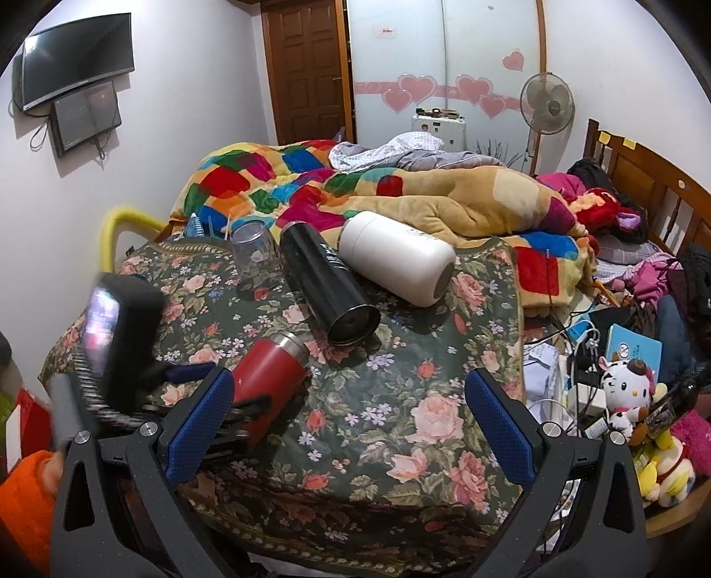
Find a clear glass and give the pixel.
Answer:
(256, 258)

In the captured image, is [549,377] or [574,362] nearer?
[574,362]

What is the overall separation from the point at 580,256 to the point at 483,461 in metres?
0.59

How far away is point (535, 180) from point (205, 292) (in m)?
0.81

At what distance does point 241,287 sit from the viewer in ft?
1.31

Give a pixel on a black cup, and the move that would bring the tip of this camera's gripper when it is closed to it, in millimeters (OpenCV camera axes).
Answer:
[329,285], offset (-20, -46, 168)

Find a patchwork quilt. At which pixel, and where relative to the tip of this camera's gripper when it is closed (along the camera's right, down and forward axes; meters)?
[356, 191], offset (0.027, -0.345, 0.663)

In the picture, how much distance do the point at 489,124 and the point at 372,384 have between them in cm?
220.7

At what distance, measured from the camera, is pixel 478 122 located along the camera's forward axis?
1.62 m

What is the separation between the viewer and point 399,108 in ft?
5.67

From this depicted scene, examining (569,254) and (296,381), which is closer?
(296,381)

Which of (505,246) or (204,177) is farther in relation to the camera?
(204,177)

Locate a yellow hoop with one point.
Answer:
(116,222)

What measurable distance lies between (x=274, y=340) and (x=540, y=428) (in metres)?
0.23

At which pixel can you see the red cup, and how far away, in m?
(271, 378), 0.232 m

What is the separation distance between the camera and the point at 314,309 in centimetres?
30.3

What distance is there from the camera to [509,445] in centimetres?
7.2

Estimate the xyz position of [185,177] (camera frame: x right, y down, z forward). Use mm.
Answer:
(-1129, -817, 1554)

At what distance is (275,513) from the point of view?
27.0 centimetres

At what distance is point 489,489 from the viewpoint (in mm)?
187

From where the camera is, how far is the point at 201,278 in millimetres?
434

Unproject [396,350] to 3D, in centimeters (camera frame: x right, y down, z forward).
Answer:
(5.5, 6.3, 30.1)

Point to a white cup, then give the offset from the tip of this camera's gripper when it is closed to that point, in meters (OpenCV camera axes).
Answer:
(396,258), offset (0.054, -0.077, 0.176)
